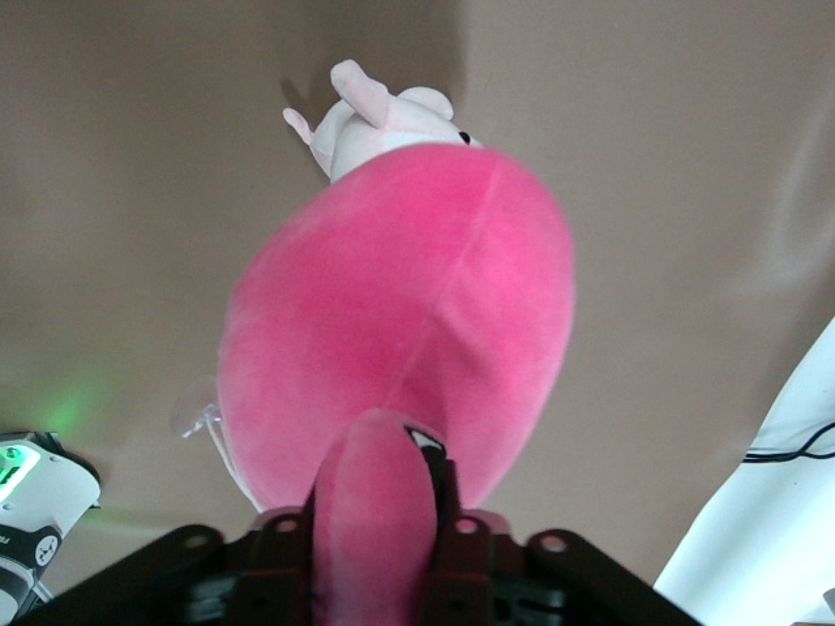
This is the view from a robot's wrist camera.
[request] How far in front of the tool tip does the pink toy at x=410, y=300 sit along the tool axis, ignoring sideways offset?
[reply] ~1.4 cm
